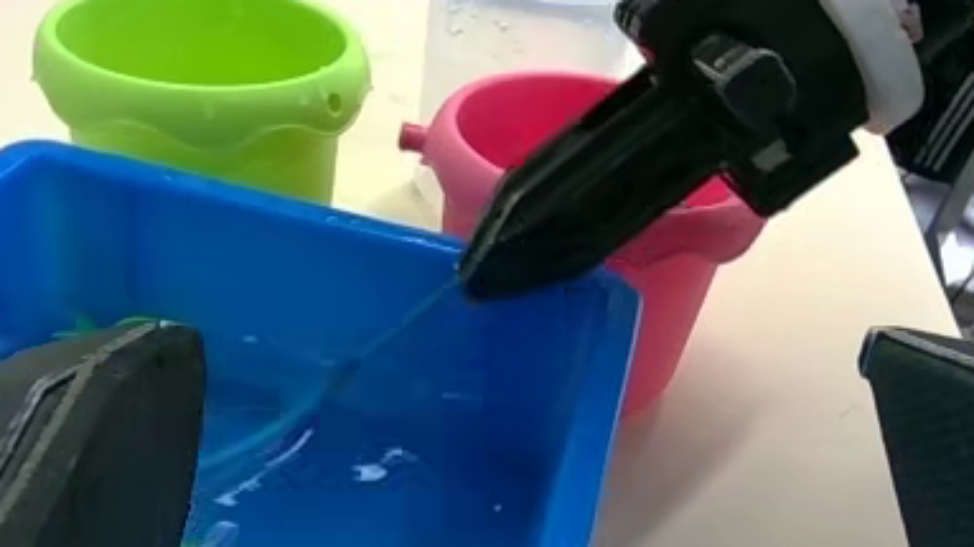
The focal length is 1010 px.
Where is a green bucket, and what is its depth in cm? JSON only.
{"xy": [255, 59], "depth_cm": 38.0}
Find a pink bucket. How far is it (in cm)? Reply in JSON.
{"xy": [497, 118], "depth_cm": 32.5}
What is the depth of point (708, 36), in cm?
21.0
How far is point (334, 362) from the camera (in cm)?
28.8
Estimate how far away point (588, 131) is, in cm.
22.7
